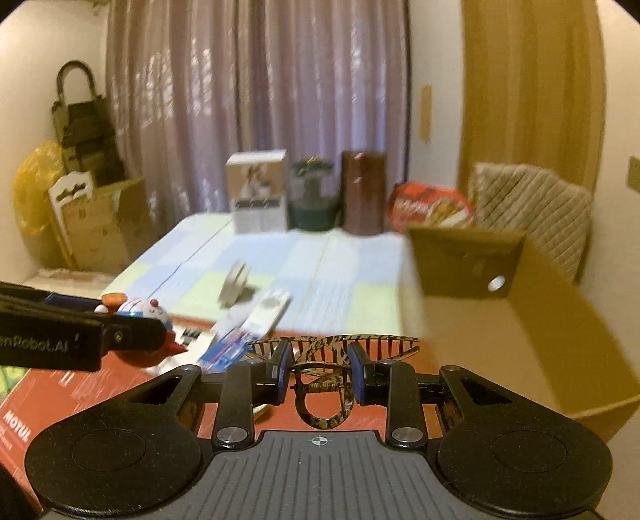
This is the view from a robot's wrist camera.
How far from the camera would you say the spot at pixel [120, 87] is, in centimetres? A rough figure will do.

Its depth is about 136 cm.

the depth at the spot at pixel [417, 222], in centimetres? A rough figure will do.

Somewhere near 66 cm.

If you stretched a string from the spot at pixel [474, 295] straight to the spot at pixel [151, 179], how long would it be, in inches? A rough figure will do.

~76 in

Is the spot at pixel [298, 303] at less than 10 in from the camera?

nope

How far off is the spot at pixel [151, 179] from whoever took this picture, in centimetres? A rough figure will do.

I'd estimate 167 cm.

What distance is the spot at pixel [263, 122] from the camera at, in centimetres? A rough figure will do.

About 141 cm from the camera.

